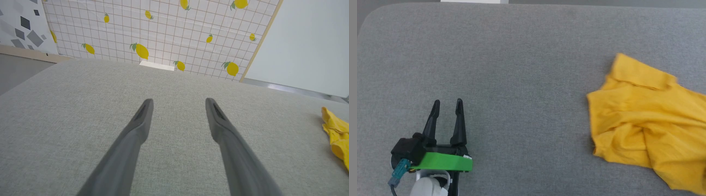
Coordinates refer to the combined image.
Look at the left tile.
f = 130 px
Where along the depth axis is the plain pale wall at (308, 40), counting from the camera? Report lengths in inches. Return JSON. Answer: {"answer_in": 34.3}
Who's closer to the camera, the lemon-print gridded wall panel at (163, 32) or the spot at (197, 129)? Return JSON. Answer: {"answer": "spot at (197, 129)"}
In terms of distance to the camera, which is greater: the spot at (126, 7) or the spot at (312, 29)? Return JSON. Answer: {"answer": "spot at (312, 29)"}
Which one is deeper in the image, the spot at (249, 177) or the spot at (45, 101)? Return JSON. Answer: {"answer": "spot at (45, 101)"}
